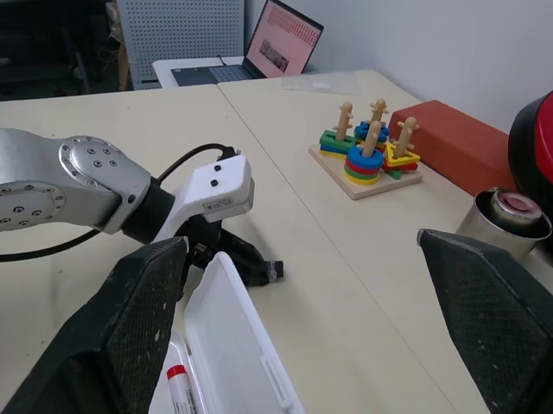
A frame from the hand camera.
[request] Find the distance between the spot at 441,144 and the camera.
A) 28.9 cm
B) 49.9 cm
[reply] B
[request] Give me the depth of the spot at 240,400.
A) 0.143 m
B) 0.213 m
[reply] B
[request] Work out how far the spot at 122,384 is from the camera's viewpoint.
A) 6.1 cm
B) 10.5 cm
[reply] A
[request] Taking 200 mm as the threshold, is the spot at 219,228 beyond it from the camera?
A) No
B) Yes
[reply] B
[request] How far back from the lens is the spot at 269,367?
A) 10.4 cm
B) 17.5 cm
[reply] B
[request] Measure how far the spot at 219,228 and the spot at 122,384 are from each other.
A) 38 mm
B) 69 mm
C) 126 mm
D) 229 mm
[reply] D
